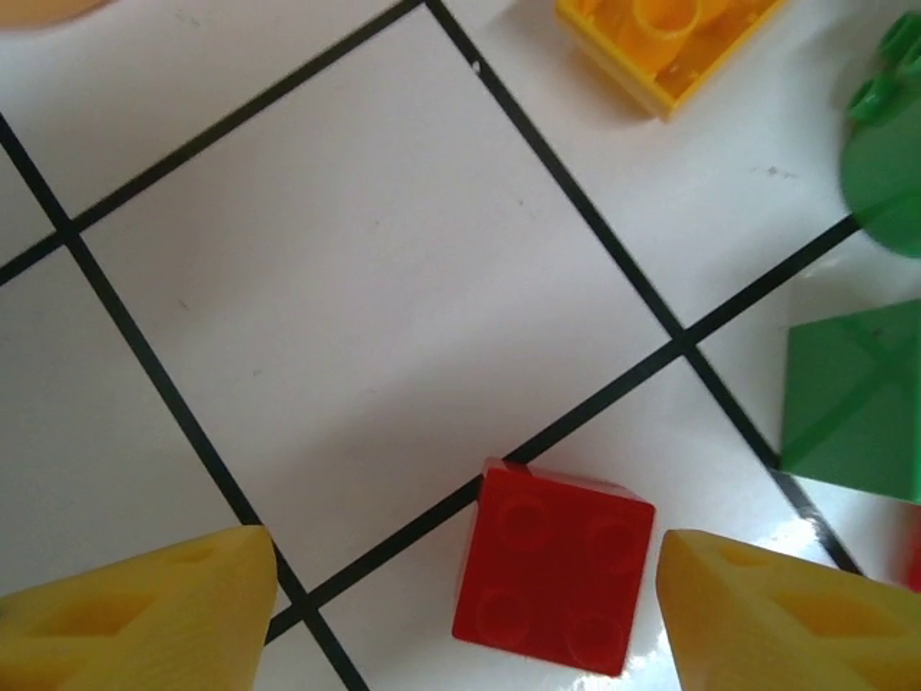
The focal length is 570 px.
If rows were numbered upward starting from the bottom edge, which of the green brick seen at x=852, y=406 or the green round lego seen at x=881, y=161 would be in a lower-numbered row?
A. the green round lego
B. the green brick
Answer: B
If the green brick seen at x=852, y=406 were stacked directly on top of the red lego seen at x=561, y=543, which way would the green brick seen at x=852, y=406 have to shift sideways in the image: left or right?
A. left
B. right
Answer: A
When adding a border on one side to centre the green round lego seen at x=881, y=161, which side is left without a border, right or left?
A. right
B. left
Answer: B
